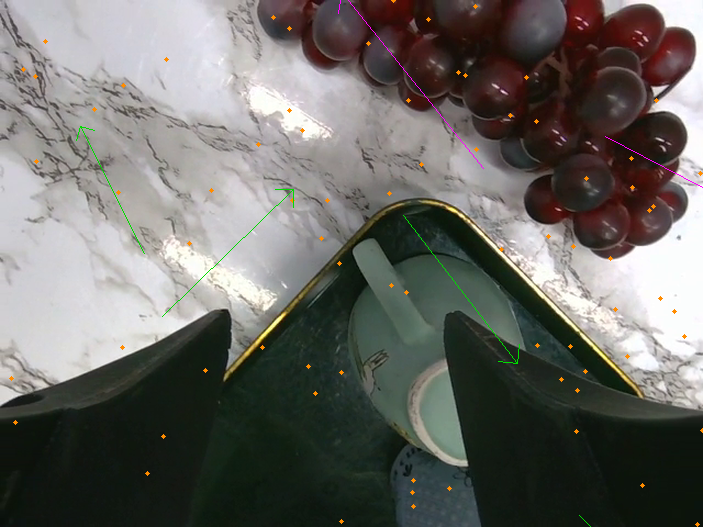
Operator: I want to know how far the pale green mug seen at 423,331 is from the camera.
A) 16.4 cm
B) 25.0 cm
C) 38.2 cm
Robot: A) 16.4 cm
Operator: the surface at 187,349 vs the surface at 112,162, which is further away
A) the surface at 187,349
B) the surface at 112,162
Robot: B) the surface at 112,162
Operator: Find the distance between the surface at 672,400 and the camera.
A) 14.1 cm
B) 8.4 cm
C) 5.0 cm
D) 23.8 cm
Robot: D) 23.8 cm
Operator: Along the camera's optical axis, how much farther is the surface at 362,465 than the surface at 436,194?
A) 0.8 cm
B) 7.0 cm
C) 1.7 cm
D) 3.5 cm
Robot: D) 3.5 cm
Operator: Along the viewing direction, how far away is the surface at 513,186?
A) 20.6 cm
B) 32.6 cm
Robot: A) 20.6 cm
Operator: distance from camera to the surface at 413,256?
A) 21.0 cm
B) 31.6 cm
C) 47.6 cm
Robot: A) 21.0 cm
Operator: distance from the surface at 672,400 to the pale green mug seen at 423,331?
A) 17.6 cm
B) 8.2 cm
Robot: A) 17.6 cm
